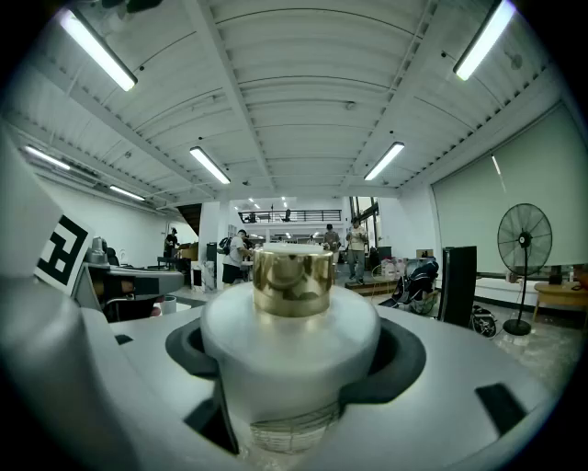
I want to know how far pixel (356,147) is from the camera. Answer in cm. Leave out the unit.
204.0

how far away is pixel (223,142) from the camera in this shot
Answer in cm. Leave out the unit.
184.0

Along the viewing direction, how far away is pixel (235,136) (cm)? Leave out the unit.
177.0

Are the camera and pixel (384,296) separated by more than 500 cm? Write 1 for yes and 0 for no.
0

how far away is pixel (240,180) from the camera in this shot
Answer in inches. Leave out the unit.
124.5

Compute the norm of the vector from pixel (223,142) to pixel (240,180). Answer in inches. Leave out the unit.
53.0

